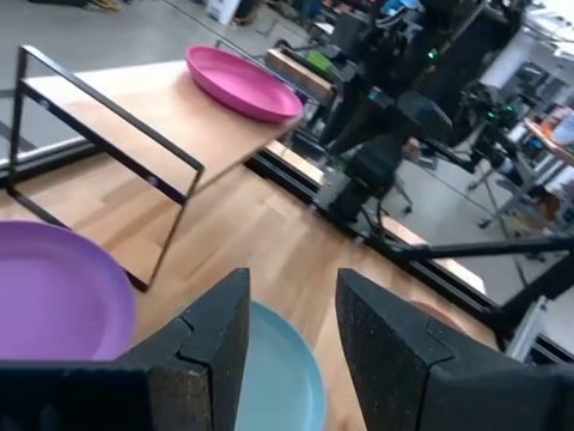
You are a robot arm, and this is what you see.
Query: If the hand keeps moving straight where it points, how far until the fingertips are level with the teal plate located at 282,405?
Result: 21.6 cm
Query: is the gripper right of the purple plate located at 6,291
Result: yes
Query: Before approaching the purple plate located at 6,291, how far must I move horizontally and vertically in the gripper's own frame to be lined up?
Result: left: 24.8 cm / down: 12.9 cm
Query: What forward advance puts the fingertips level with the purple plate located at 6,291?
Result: 21.4 cm
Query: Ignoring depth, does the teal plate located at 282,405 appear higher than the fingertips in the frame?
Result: no
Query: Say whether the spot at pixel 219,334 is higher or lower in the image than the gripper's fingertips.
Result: lower
